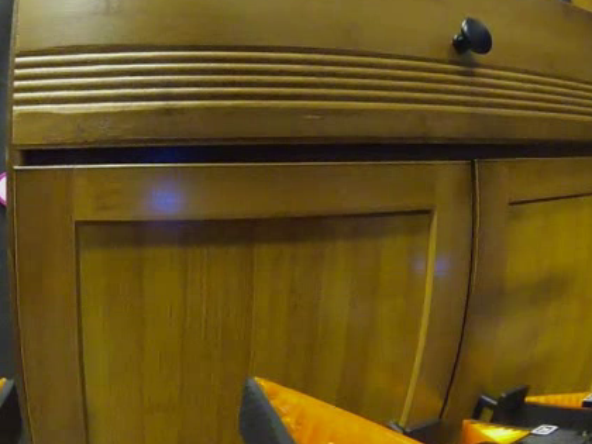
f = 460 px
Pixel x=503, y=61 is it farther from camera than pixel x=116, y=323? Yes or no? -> yes
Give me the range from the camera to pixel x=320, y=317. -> 10.3 in
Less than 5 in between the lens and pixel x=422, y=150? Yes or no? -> no
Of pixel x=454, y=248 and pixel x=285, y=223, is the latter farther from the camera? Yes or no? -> no
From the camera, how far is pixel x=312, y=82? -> 9.5 in
